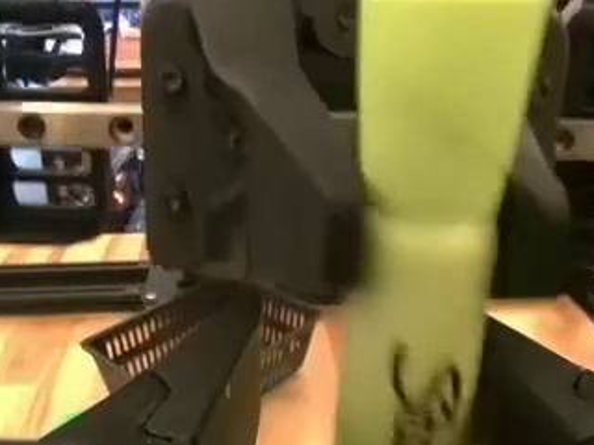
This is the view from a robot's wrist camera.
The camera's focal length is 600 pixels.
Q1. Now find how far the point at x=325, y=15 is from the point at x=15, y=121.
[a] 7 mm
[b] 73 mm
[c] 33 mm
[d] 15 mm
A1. b

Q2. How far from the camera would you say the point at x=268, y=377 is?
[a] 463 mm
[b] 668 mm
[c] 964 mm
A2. a

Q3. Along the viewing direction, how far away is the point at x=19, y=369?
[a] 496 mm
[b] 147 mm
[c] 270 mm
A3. a

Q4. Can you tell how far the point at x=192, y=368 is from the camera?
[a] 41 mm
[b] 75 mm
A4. b

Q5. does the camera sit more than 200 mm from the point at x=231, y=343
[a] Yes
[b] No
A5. b

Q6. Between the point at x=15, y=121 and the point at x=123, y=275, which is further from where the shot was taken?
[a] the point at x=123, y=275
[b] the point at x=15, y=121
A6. a

